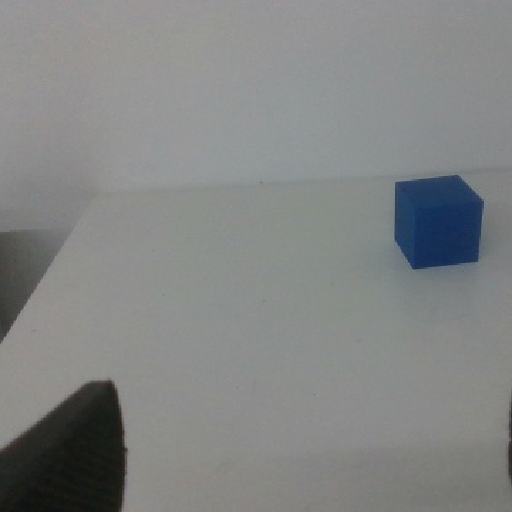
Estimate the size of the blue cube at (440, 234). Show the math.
True size: about 6.9 cm
Edges: (434, 177), (444, 265)
Size in the image = sqrt((444 - 434)^2 + (265 - 177)^2) = 89 px
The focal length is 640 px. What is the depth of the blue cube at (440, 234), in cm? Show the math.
Distance from the camera = focal length * true size / size in the image = 640 * 6.9 / 89 = 49.6 cm
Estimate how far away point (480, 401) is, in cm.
35.2
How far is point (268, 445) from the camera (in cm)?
33.3
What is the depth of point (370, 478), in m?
0.310
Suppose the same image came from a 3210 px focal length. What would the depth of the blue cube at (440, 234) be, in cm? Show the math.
Distance from the camera = focal length * true size / size in the image = 3210 * 6.9 / 89 = 248.9 cm
